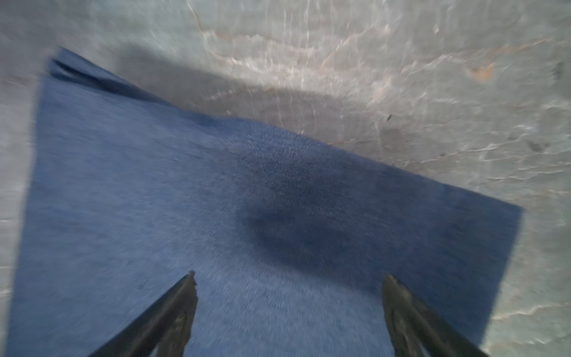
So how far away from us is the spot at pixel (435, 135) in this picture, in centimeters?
15.3cm.
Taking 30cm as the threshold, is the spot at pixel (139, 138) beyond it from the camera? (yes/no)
No.
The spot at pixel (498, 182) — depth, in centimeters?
14.9cm.
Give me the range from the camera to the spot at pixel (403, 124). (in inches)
6.1in.
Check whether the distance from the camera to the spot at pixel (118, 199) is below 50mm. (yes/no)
No.
